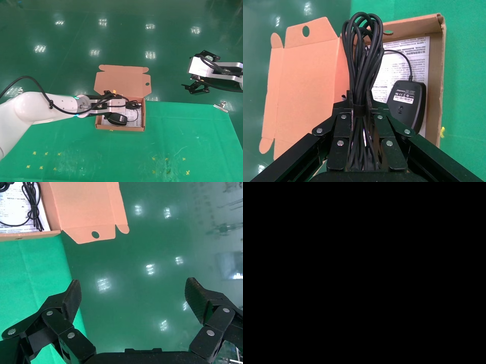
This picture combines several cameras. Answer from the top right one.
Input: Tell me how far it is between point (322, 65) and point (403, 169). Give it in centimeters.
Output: 31.6 centimeters
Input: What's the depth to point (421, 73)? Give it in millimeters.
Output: 262 millimeters
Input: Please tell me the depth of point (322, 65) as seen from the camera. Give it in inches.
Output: 14.2 inches
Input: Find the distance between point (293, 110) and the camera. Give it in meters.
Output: 0.397 meters
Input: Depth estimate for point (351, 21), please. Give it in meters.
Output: 0.149 meters
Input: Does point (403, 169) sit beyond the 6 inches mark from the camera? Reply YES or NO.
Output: NO
